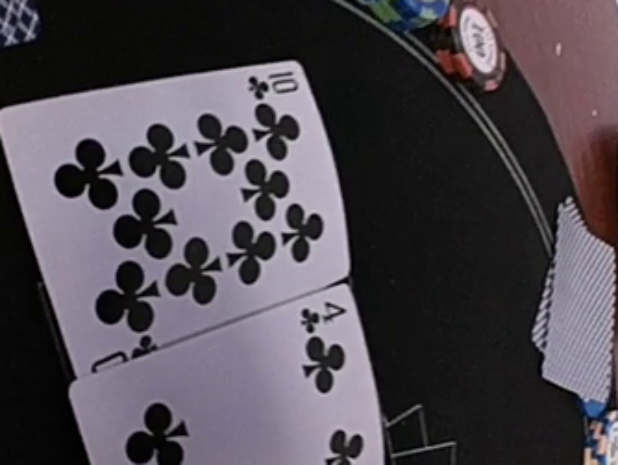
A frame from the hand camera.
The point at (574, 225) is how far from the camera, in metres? Looks like 0.295 m.
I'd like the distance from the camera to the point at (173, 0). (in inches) That's 5.7 in.
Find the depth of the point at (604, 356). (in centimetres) Looks like 28.7 cm.
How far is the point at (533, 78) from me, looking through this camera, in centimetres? Somewhere near 28.8 cm.
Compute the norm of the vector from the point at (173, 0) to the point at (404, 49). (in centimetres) That's roughly 9.2 cm.
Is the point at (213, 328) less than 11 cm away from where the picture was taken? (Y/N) N.
